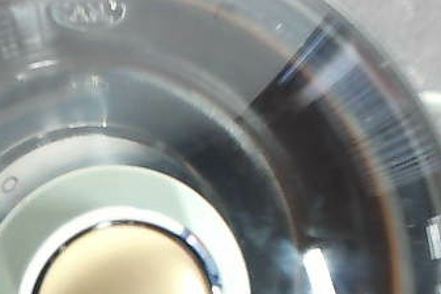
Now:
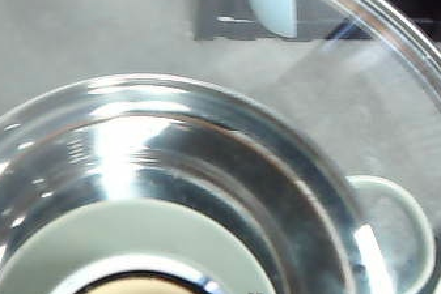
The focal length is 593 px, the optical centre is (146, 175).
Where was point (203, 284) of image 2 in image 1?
moved
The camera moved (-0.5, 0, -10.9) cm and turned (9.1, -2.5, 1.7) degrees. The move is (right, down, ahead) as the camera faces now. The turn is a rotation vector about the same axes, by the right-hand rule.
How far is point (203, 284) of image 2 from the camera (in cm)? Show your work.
In image 1: it moved, so can't triangulate
Estimated depth ≈ 11.3 cm
